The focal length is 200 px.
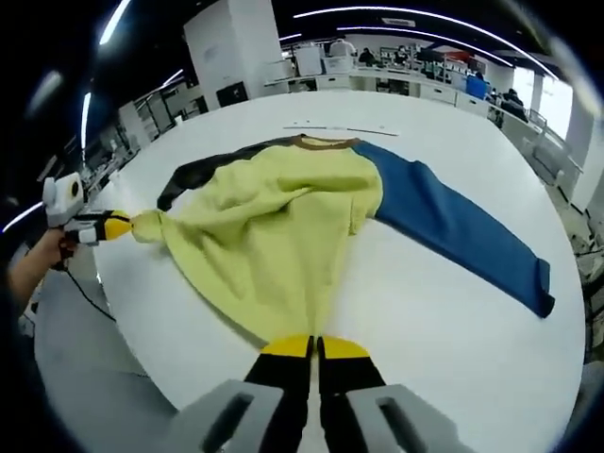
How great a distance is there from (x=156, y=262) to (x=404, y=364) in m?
0.340

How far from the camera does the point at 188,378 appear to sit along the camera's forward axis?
136mm

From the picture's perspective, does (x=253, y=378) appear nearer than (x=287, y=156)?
Yes

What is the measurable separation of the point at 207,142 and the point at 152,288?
52.7 cm

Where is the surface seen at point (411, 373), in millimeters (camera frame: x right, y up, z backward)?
(80, -104, -117)

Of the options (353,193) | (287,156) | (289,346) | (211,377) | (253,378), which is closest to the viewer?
(253,378)

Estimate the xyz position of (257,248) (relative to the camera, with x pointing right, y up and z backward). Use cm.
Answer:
(-5.5, -0.7, -19.7)

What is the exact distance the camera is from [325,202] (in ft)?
0.704

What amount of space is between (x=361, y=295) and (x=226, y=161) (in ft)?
1.178

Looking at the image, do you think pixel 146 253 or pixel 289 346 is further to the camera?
pixel 146 253

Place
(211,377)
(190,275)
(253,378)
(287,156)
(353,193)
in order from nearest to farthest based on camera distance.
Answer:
1. (253,378)
2. (211,377)
3. (190,275)
4. (353,193)
5. (287,156)

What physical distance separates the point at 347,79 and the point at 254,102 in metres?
1.464

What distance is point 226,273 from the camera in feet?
0.626

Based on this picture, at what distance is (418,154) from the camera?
303 millimetres

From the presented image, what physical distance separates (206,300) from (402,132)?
0.482 metres

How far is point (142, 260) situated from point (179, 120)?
5.290 ft

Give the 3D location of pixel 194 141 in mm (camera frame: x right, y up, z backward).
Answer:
(-445, 388, -596)

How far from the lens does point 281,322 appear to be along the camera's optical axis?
0.141 m

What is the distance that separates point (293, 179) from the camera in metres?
0.242

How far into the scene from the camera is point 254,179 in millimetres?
269

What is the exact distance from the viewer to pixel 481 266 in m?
0.153

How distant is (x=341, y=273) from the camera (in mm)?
181

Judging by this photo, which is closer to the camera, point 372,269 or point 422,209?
point 372,269
